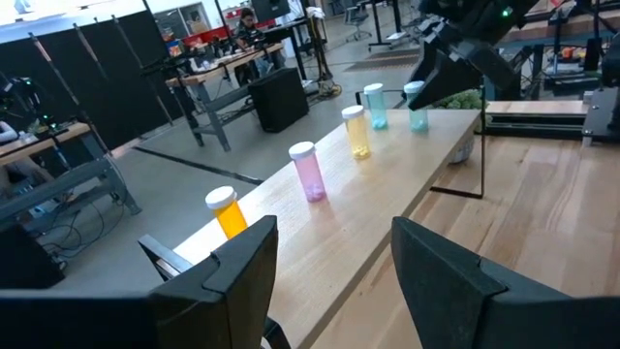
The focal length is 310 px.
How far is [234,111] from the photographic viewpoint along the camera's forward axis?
3.90m

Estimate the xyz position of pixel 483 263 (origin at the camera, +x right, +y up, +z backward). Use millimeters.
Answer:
(40, -20, -72)

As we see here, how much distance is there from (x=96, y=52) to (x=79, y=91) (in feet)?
1.71

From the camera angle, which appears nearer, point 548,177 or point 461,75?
point 461,75

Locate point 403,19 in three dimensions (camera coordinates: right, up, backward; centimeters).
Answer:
(169.4, 291.2, -577.7)

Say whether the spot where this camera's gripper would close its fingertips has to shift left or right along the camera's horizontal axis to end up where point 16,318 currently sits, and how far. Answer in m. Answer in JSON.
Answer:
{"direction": "left", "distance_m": 0.042}

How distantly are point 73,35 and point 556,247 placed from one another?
4.81 meters

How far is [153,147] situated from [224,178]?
216.3cm

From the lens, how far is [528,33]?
139.6 centimetres

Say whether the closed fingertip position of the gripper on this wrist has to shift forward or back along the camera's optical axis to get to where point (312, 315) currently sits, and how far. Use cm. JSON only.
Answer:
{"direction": "forward", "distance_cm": 10.7}

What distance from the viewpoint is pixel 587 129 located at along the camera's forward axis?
1.749 ft

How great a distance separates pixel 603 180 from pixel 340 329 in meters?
0.44

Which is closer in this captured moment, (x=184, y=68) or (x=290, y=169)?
(x=290, y=169)

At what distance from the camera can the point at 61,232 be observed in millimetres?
2802

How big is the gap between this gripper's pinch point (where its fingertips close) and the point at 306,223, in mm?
202

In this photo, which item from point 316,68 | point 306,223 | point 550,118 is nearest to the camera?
point 306,223

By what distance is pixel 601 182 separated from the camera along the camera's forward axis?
0.45 meters

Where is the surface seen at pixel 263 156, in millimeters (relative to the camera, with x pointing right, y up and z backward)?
(-473, 202, -3091)

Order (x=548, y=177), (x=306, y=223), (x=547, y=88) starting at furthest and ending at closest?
1. (x=547, y=88)
2. (x=548, y=177)
3. (x=306, y=223)

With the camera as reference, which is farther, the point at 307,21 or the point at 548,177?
the point at 307,21

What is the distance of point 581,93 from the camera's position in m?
2.12

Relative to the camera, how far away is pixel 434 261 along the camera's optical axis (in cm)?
7.7

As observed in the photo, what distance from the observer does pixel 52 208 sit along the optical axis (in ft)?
9.54

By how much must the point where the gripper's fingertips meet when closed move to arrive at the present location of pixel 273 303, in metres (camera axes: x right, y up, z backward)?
(-0.039, -0.076, -0.125)

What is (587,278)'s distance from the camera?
1.104 ft

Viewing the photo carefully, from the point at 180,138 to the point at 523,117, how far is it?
4.48m

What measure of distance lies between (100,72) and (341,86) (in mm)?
3116
